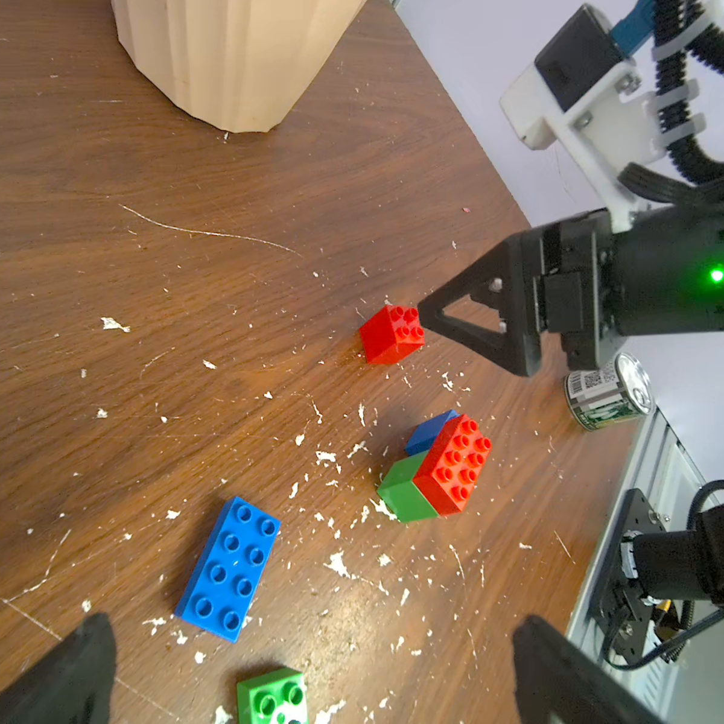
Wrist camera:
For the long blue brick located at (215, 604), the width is 1.3 in.
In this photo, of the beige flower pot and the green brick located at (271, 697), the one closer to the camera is the green brick.
